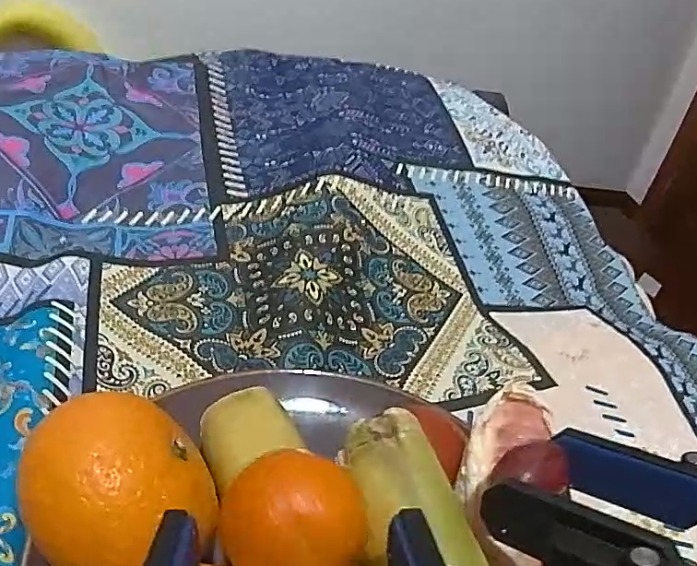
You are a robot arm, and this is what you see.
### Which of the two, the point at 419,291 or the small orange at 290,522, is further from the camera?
That's the point at 419,291.

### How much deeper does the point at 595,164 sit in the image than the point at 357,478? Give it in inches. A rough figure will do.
The gap is 71 inches.

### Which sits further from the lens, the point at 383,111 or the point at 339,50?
The point at 339,50 lies farther out.

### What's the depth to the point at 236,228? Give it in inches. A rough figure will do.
Somewhere near 14 inches.

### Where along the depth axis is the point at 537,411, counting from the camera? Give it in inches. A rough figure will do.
Depth: 7 inches.

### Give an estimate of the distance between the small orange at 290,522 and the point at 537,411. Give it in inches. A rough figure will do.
Roughly 4 inches.

